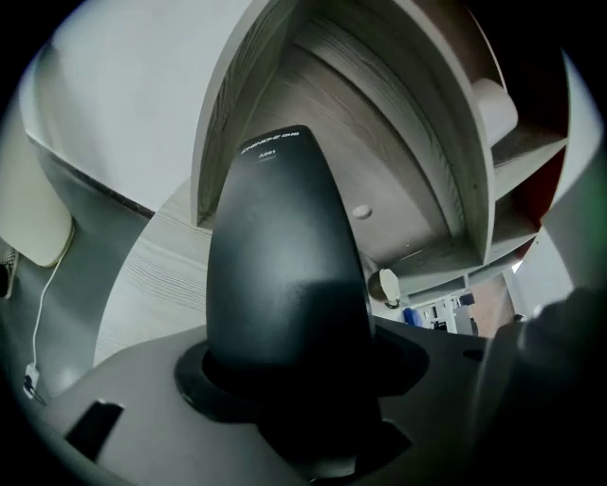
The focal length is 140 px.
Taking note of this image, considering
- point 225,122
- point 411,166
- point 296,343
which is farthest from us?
point 411,166

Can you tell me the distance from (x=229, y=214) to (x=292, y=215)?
0.05m

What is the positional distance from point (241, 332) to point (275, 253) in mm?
55

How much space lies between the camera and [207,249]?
0.668 ft

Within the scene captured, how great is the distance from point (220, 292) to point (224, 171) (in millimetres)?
212

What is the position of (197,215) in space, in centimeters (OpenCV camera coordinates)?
(-16.0, -4.2, 18.6)

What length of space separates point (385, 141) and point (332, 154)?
0.319 ft

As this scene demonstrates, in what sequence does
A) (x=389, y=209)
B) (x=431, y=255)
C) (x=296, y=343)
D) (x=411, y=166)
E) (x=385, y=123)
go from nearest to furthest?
(x=296, y=343) → (x=385, y=123) → (x=411, y=166) → (x=389, y=209) → (x=431, y=255)

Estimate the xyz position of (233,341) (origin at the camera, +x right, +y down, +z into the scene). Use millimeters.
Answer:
(-44, 62, 76)

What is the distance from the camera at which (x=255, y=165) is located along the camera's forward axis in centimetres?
11.2

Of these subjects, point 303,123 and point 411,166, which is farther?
point 411,166

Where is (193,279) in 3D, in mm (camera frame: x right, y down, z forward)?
(-157, 52, 173)

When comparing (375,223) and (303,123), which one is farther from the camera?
(375,223)

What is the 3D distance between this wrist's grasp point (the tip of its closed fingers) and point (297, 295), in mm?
40

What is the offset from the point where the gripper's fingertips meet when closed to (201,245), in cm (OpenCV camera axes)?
(-17.1, -5.1, 9.1)

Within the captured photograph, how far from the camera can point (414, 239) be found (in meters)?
0.41

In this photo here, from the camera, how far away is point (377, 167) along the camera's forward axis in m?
0.24

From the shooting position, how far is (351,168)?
0.25 meters

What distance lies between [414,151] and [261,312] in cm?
31.8

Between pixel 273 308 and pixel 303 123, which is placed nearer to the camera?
pixel 273 308

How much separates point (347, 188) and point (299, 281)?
26.7 cm

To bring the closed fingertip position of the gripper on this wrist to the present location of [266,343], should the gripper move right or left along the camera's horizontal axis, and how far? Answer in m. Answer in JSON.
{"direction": "left", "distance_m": 0.030}

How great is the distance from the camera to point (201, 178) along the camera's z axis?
139mm

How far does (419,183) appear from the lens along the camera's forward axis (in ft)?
0.82

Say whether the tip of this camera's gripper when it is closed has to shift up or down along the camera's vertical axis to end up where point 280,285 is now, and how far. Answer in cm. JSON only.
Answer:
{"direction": "up", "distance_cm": 2.9}

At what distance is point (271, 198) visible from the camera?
10.0 centimetres

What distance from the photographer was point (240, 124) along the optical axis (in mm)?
156
